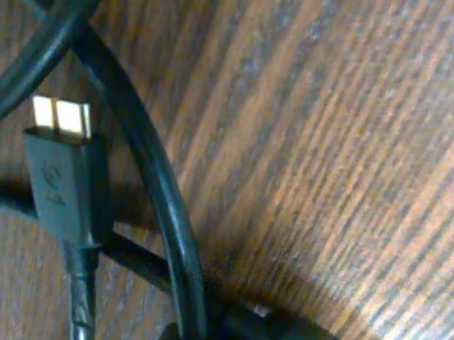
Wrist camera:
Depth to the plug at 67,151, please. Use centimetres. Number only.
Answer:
7.3
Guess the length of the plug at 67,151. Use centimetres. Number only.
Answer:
2.8
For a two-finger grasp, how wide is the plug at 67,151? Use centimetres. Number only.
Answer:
1.5
